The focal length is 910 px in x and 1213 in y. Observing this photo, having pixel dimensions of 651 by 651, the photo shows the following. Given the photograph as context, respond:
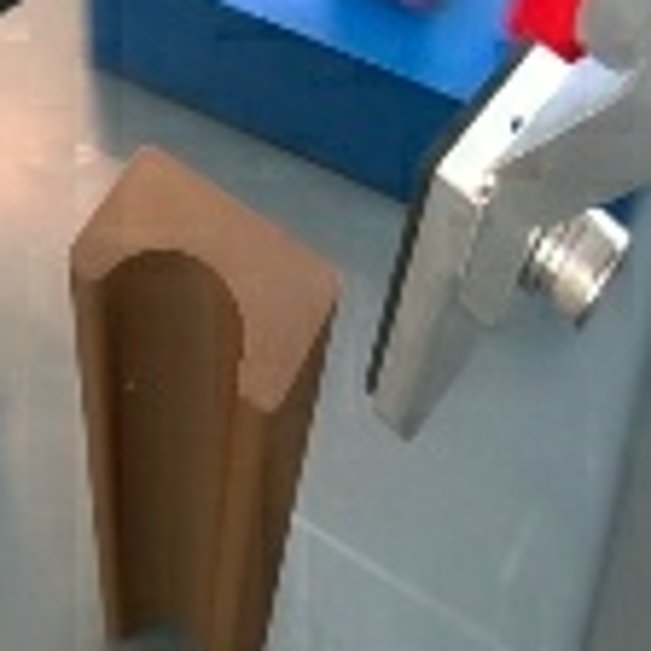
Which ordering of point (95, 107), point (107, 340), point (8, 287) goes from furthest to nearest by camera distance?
point (95, 107) → point (8, 287) → point (107, 340)

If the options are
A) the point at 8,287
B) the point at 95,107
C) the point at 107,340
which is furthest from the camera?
the point at 95,107

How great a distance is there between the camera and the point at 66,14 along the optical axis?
41.2 centimetres

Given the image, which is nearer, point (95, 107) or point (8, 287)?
point (8, 287)

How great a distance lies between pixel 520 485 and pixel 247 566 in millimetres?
160

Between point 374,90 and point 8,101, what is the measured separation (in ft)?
0.523

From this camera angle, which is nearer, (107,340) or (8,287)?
(107,340)

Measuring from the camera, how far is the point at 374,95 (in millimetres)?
361

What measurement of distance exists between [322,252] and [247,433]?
0.679 ft

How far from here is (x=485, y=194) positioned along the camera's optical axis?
0.387 feet

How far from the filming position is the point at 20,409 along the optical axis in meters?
0.321

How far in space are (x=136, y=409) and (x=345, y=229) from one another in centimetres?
18.3

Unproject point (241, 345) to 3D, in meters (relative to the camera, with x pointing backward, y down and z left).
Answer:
(-0.178, 0.003, 0.017)

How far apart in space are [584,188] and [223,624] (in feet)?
0.485

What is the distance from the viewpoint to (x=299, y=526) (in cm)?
32.0

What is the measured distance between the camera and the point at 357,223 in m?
0.383

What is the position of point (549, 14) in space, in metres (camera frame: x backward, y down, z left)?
(-0.352, -0.086, -0.080)

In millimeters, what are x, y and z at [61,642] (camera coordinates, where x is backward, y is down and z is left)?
(-287, 78, 86)

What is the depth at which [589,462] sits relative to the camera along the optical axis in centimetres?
34.9

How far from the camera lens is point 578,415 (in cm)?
35.7

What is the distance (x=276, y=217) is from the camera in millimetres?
377
